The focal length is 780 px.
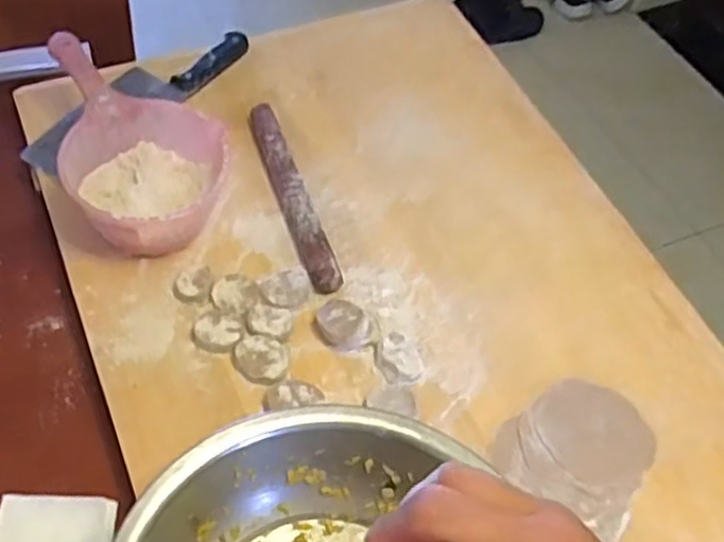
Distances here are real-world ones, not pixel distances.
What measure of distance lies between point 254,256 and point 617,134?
5.368 ft

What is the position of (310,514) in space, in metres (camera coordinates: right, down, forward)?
(-0.041, 0.195, 0.601)

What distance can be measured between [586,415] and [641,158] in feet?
5.18

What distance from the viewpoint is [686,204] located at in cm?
203.8

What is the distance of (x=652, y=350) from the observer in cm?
73.3

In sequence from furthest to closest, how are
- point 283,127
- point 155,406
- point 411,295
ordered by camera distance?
point 283,127 → point 411,295 → point 155,406

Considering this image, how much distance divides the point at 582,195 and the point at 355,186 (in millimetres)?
233

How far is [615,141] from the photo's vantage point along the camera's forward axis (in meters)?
2.16

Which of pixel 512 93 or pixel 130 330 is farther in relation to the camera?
pixel 512 93

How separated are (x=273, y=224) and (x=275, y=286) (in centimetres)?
8.8

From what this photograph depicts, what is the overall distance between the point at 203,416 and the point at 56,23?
663mm

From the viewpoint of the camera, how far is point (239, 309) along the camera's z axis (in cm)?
71.4

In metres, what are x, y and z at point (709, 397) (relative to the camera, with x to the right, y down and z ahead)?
(0.304, 0.114, 0.708)

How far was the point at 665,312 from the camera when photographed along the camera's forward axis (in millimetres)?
760

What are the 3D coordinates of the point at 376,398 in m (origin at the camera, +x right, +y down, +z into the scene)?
(0.012, 0.112, 0.674)

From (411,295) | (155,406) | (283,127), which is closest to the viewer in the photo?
(155,406)

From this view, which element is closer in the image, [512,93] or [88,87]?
[88,87]

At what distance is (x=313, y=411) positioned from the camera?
1.873 ft

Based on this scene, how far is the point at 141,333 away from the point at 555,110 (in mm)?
1759

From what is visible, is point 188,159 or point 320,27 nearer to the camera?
point 188,159

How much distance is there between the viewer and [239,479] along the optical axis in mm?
569

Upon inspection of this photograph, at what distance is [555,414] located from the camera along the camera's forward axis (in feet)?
2.24

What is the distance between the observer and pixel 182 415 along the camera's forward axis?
0.65 metres
